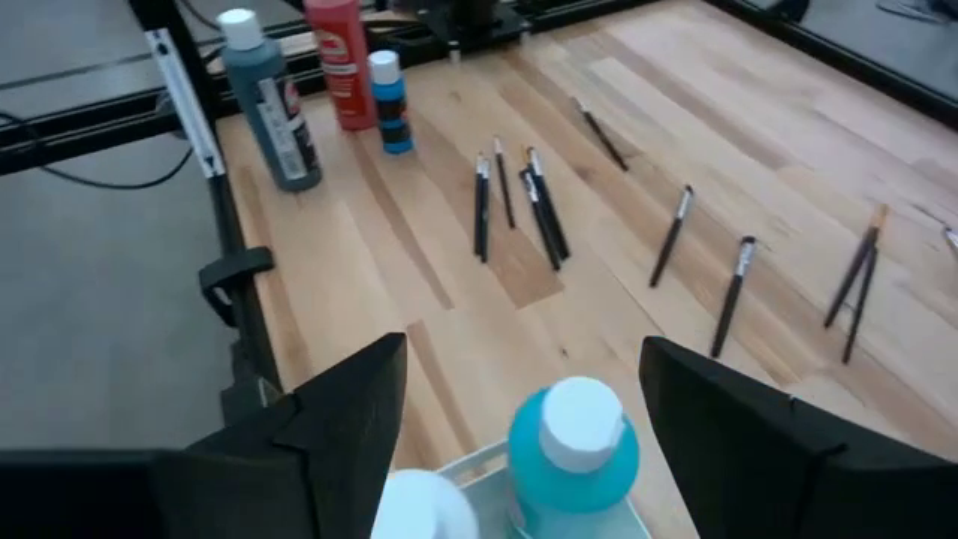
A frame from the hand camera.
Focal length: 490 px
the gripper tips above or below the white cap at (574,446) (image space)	above
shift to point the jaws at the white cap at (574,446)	1.9 cm to the right, 5.1 cm down
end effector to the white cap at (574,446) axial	3.0 cm
